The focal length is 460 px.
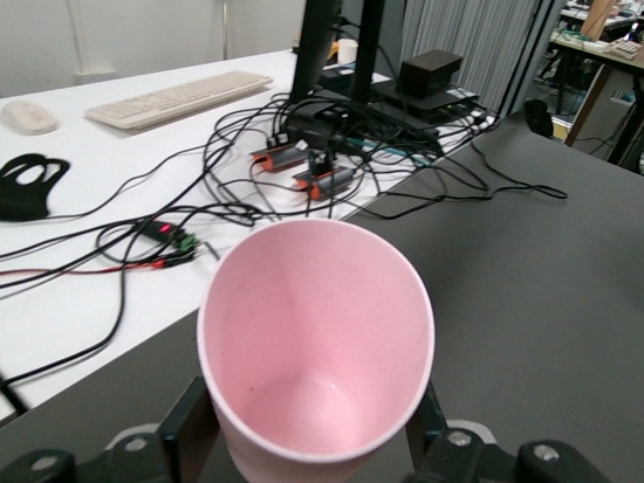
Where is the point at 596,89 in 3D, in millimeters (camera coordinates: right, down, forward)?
(1568, -870, 2510)

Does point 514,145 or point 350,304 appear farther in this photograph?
point 514,145

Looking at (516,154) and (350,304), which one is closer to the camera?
(350,304)

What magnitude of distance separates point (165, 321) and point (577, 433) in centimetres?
46.4

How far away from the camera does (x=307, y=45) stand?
2.170 feet

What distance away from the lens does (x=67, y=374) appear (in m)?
0.453

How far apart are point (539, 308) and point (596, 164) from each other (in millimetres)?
623

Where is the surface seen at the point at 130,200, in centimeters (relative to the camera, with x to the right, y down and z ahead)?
(-28.9, -6.2, 69.6)

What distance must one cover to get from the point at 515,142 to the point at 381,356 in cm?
106.1

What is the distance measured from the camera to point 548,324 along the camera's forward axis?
58.9 centimetres

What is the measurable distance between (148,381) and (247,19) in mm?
2405

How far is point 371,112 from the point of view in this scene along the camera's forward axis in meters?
0.918

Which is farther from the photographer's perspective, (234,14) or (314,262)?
(234,14)

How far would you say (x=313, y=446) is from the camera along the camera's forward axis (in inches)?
6.88

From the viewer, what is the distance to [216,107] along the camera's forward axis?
1013mm

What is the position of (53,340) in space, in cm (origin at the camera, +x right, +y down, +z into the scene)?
(-28.1, 10.4, 48.2)

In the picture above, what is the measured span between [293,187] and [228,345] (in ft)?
2.111

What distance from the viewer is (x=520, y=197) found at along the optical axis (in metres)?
0.864

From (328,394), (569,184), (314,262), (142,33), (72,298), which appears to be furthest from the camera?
(142,33)

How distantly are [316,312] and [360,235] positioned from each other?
1.61 inches

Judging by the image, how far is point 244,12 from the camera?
242.2cm

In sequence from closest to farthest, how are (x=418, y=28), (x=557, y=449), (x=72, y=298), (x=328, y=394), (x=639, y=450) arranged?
(x=557, y=449) < (x=328, y=394) < (x=639, y=450) < (x=72, y=298) < (x=418, y=28)

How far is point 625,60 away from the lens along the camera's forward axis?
2.133 meters
